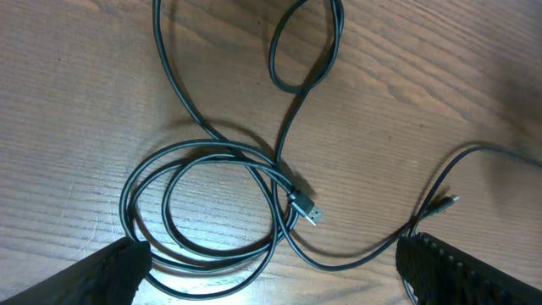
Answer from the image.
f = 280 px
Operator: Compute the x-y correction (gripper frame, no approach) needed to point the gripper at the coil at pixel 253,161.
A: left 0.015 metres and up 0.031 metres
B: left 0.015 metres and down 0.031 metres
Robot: B
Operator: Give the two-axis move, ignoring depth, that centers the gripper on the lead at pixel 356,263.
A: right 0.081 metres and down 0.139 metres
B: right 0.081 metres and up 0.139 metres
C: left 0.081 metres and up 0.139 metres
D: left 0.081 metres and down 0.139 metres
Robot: A
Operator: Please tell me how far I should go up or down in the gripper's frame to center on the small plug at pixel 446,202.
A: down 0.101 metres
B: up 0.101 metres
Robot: A
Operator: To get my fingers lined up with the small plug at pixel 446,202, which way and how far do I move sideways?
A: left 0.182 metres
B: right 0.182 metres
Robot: B
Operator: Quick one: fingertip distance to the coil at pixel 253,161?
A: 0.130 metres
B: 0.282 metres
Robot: A
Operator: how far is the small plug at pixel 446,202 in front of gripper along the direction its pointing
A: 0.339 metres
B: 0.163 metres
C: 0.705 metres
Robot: B
